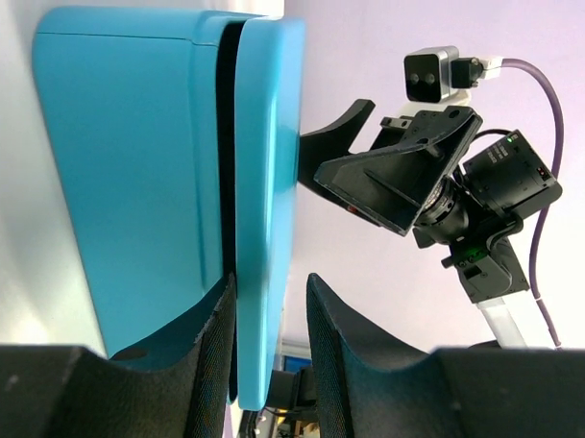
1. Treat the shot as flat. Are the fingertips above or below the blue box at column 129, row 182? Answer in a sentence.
The fingertips appear below the blue box at column 129, row 182 in the shot.
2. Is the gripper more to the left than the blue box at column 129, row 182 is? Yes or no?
No
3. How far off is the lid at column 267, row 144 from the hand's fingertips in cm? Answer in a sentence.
The separation between the fingertips and the lid measures 5.6 cm.
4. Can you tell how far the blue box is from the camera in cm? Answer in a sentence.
The blue box is at a depth of 13.0 cm.
